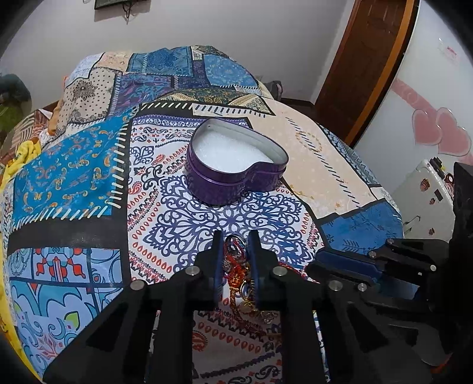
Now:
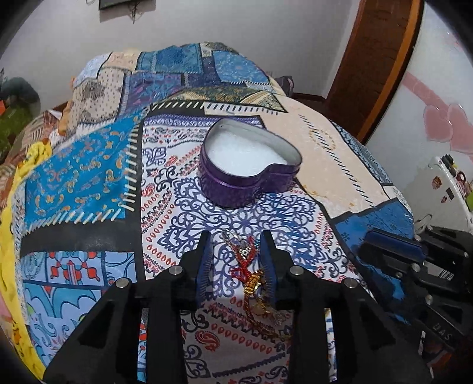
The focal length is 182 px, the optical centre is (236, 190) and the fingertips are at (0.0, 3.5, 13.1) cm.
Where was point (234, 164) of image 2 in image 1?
[221, 161]
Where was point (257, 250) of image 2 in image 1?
[243, 248]
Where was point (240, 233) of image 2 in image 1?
[226, 231]
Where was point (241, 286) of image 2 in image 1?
[226, 284]
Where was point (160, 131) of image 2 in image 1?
[148, 130]
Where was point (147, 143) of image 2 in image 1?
[135, 142]
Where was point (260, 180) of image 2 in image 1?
[246, 177]
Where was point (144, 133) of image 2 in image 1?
[132, 132]
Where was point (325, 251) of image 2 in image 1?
[311, 251]
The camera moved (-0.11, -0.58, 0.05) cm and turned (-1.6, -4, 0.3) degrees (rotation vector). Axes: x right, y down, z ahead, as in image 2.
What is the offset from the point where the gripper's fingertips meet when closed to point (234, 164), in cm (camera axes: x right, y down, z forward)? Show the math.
Match in image 1: (221, 161)
Lens distortion: small
Without the rotation = (221, 161) rotated by (1.6, 4, -0.3) degrees = (234, 156)
Shift in y = 156 - 164 = -8 px, too small to triangulate
Estimated depth: about 15.9 cm
Right of the camera = (x - centre x) * depth / focal length = (234 - 236) * 15.9 / 182 = -0.2 cm
Down from the camera = (y - centre y) * depth / focal length = (164 - 190) * 15.9 / 182 = -2.3 cm
From the fingertips = (right, down, depth) - fingertips = (-0.2, -2.3, 15.9) - (0.0, 3.5, 13.1) = (-0.2, -5.8, 2.8) cm
Between the fingers? no
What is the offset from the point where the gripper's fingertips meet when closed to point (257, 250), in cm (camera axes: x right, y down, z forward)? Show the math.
Match in image 1: (243, 248)
Lens distortion: small
Without the rotation = (243, 248) rotated by (1.6, 4, -0.3) degrees = (256, 243)
Shift in y = 243 - 250 = -7 px, too small to triangulate
Estimated depth: about 13.3 cm
Right of the camera: about 1.6 cm
Down from the camera: about 4.6 cm
From the fingertips = (right, down, depth) - fingertips = (1.6, 4.6, 13.3) - (0.0, 3.5, 13.1) = (1.6, 1.1, 0.2) cm
Between the fingers? maybe
